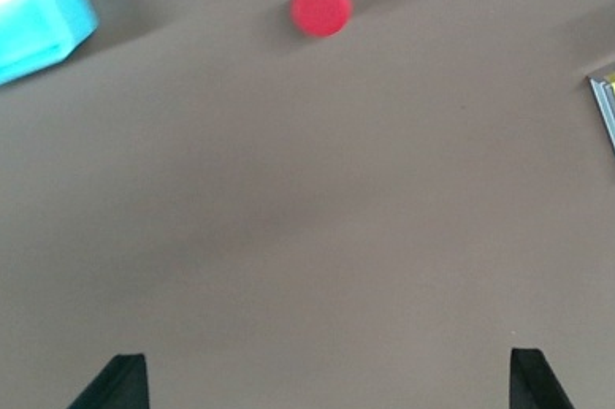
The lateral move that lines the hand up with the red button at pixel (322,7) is 2.2 centimetres left.
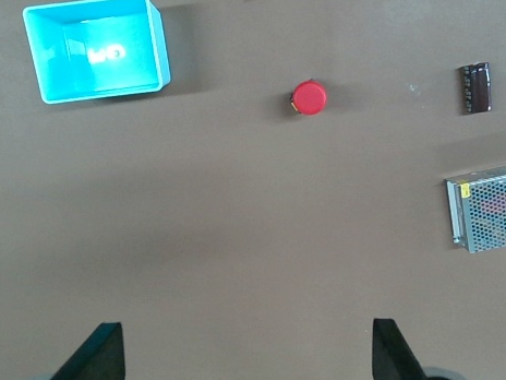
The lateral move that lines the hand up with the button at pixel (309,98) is 4.7 centimetres right.
